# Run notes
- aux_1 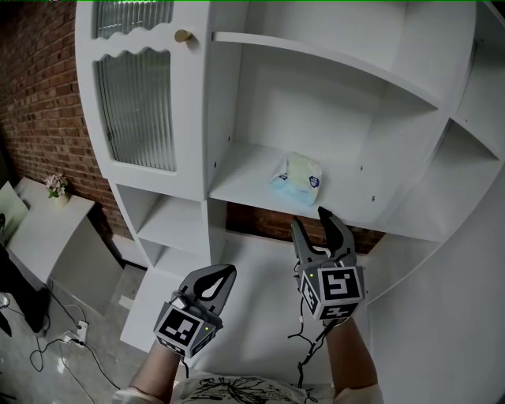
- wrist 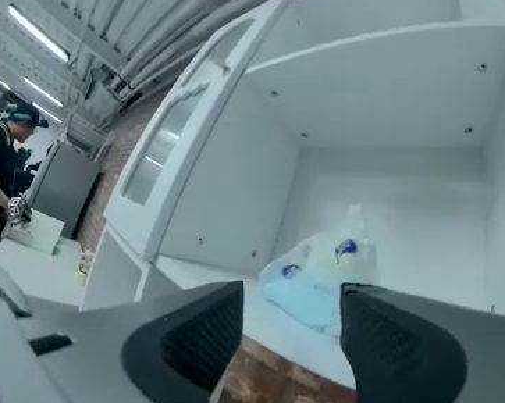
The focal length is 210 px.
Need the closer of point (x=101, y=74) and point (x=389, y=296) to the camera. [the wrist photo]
Point (x=389, y=296).

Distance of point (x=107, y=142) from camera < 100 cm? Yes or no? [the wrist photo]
No.

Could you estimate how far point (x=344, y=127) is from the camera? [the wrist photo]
About 35.1 cm.

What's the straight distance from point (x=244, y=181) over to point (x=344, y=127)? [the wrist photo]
About 21.2 cm.

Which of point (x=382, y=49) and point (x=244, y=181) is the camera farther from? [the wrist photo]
Point (x=244, y=181).

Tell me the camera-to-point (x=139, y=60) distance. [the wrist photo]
About 168.3 cm.

